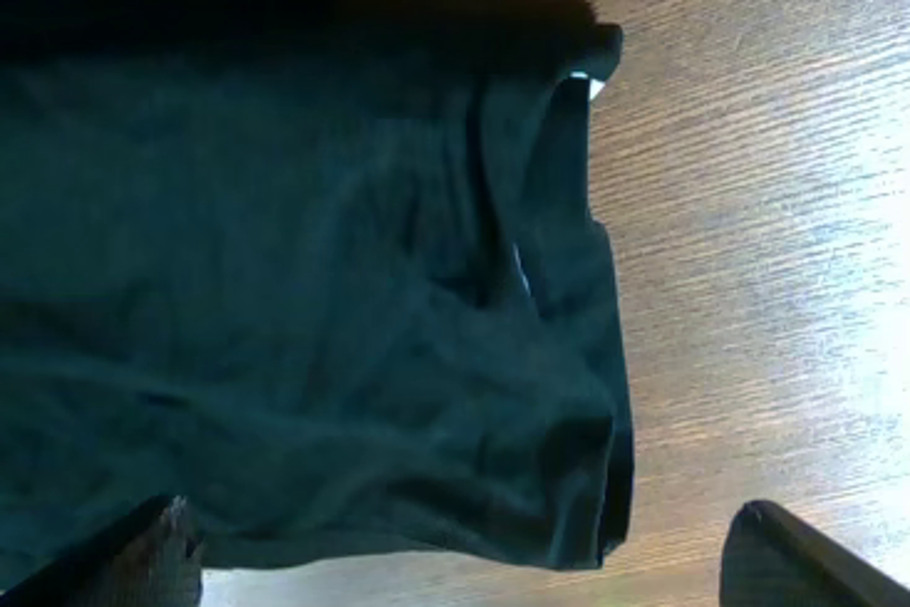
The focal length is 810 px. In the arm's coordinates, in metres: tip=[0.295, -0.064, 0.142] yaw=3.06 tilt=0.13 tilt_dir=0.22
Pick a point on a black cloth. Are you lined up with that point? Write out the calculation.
Black cloth: pixel (137, 234)
Going straight down, the gripper lands at: (524, 150)
Gap right in the picture ≈ -0.116 m
Gap up in the picture ≈ -0.033 m
Picture right, in the arm's axes = (cos(yaw), sin(yaw)) = (cos(3.06), sin(3.06)) = (-0.997, 0.082)
Picture up, in the arm's axes = (-sin(yaw), cos(yaw)) = (-0.082, -0.997)
Move = gap right × picture right + gap up × picture up = -0.116 × (-0.997, 0.082) + (-0.033) × (-0.082, -0.997) = (0.118, 0.023) m
Target = tip + move = (0.295, -0.064) + (0.118, 0.023) = (0.413, -0.041) m
Length of the move = √(0.118² + 0.023²) = 0.120 m
Lined up (within 0.02 m)? 0.120 ≥ 0.02, so no
